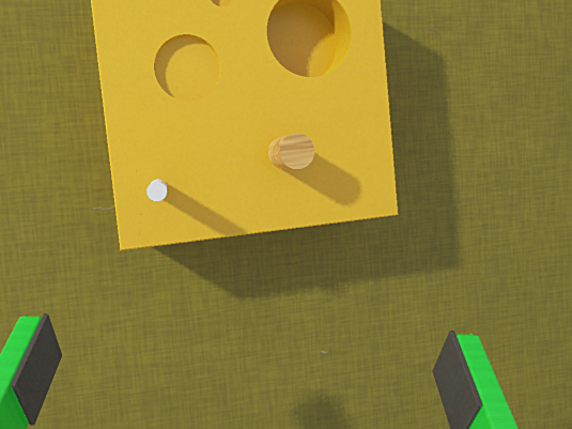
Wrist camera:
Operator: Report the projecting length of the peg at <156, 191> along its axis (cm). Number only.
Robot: 2.4
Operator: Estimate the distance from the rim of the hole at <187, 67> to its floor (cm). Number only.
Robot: 0.4
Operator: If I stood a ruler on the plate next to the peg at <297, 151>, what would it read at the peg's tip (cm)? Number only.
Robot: 1.9
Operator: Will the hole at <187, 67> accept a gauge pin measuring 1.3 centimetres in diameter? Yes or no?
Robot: yes
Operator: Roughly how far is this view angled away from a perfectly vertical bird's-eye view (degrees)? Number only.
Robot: 16
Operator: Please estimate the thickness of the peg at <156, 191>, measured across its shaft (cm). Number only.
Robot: 0.6
